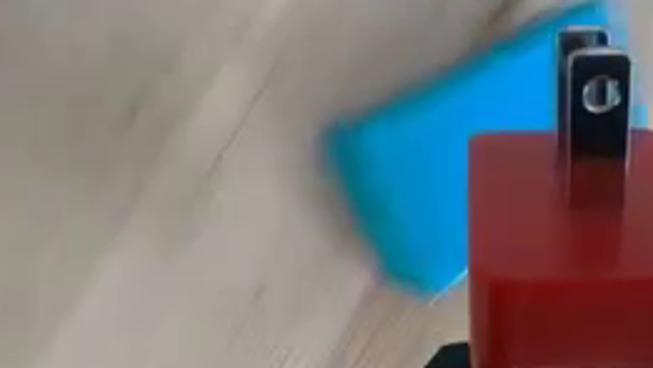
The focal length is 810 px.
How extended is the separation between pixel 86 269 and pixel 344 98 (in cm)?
5.2

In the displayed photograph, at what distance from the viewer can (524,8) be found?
171 mm

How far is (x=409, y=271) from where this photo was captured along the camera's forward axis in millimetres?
143

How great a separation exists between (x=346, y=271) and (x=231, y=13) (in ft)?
0.165

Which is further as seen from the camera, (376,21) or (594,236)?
(376,21)

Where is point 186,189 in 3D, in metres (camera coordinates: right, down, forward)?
(-0.022, 0.001, 0.144)

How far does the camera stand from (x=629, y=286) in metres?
0.065

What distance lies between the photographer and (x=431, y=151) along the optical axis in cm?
14.2

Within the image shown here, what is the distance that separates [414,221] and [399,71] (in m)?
0.034

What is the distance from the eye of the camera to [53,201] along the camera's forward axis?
0.136 m

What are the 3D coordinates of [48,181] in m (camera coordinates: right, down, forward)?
(-0.040, 0.000, 0.136)

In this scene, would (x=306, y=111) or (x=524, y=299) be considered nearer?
(x=524, y=299)

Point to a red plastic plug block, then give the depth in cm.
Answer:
(601, 321), 6.7 cm

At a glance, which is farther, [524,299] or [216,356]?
[216,356]

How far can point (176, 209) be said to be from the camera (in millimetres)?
143

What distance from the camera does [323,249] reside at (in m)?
0.155

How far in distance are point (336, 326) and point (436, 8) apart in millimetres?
65

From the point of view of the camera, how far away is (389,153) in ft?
0.455
